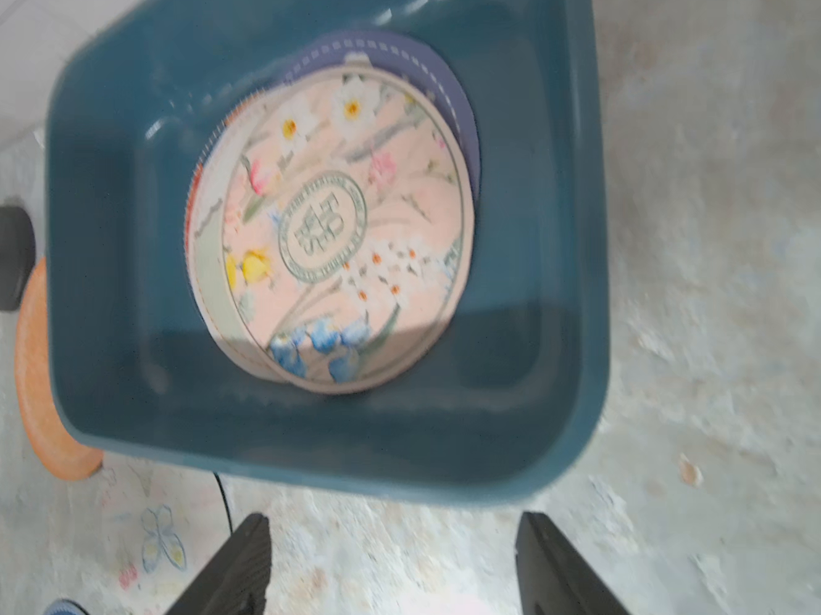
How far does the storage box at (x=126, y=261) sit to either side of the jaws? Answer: 22.0 centimeters to the left.
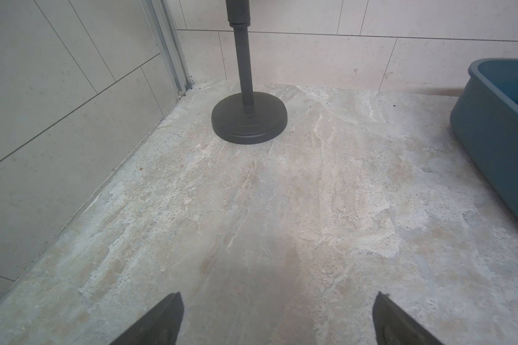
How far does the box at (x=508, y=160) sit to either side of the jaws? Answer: 21.4 centimeters to the right.
